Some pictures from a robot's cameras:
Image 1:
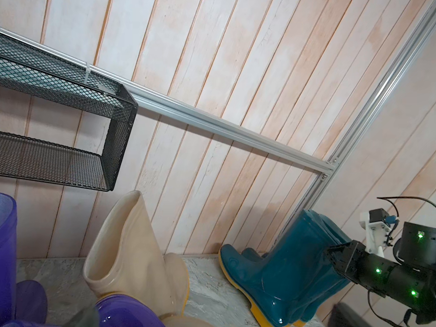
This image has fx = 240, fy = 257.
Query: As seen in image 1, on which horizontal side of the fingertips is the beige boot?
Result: left
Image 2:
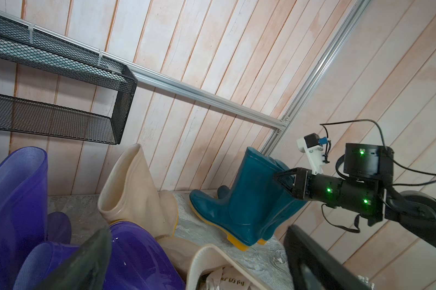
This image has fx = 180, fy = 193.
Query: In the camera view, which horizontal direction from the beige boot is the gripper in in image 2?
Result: right
